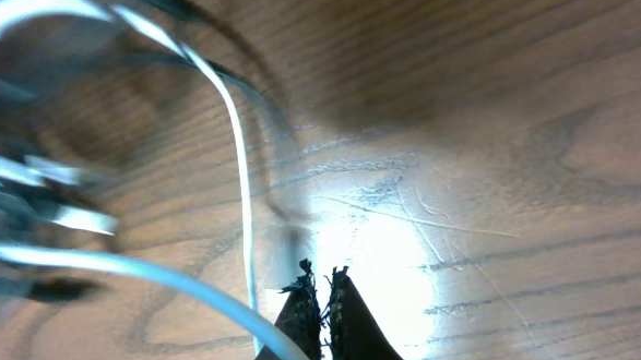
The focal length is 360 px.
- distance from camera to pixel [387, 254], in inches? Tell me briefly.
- From where the picture was taken, pixel [387, 254] is about 6.5 in away.
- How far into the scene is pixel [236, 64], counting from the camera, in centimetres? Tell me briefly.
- The estimated depth of pixel [236, 64] from the camera is 15.6 cm.
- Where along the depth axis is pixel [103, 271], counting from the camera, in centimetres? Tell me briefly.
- The camera sees pixel [103, 271] at a depth of 19.9 cm.
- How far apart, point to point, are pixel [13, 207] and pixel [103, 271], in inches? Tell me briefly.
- Pixel [13, 207] and pixel [103, 271] are 2.5 in apart.
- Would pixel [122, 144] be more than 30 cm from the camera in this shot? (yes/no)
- no
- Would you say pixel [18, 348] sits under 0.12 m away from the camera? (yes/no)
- no
